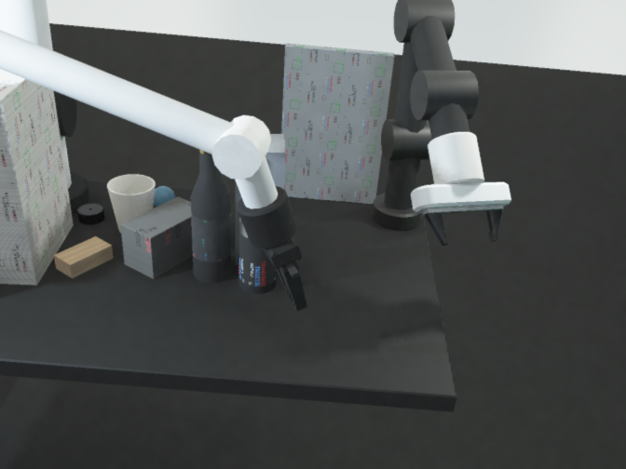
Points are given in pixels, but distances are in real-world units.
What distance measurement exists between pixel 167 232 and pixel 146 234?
33mm

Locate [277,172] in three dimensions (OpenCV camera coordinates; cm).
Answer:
(-5.5, -9.5, 98.4)

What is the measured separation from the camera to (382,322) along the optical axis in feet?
3.154

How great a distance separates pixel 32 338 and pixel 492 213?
0.674m

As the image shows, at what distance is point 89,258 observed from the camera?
1.022m

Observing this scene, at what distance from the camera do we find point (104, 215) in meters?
1.178

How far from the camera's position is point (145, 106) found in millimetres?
694

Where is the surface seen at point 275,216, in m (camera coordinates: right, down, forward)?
(-0.043, -0.021, 0.735)

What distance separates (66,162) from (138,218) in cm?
23.9

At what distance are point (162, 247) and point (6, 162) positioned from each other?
9.83 inches

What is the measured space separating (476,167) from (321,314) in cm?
31.4

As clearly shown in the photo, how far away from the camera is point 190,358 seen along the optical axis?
2.852ft

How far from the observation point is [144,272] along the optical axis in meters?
1.024

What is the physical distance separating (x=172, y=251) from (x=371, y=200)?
199.3 centimetres

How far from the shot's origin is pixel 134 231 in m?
0.995

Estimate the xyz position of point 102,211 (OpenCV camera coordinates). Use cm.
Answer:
(-37.4, -4.1, 115.2)

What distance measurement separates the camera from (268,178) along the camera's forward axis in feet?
2.385

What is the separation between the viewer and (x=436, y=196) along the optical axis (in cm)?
89.3
